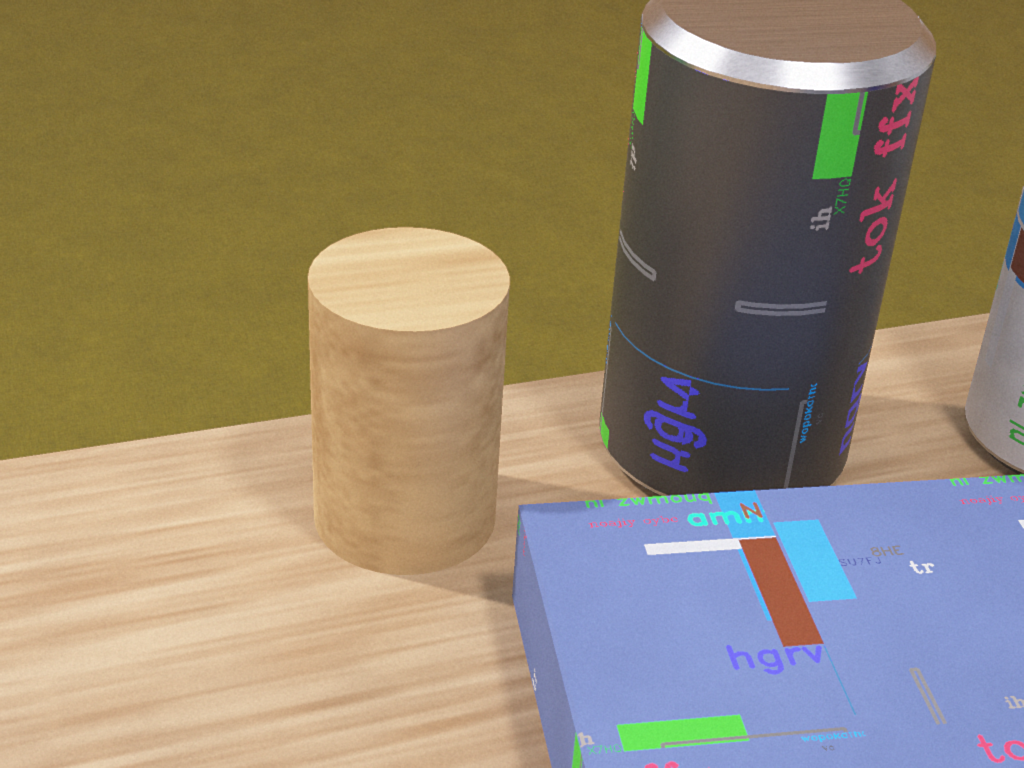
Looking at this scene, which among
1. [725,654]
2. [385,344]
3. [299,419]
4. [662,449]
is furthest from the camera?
[299,419]

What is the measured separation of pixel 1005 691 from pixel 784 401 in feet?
0.297

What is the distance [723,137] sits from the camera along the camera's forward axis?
33.7 centimetres

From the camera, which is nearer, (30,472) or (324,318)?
(324,318)

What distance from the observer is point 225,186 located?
2148mm

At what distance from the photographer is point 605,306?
1.943 metres

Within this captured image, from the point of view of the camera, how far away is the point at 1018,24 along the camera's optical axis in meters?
2.807

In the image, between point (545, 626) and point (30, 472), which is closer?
point (545, 626)

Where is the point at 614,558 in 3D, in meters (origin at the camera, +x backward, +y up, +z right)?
(-0.336, -0.037, 0.022)

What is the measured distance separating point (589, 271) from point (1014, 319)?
63.71 inches

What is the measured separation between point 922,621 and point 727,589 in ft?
0.133

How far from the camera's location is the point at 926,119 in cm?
245.0

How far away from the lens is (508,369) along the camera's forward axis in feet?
5.962

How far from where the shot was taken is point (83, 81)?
240.2 cm

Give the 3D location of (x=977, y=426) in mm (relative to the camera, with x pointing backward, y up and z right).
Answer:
(-421, -11, 125)

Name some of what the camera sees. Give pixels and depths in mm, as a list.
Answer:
- cylinder (406,397): 342 mm

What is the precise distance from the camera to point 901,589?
1.092ft

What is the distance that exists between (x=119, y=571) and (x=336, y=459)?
0.193 ft
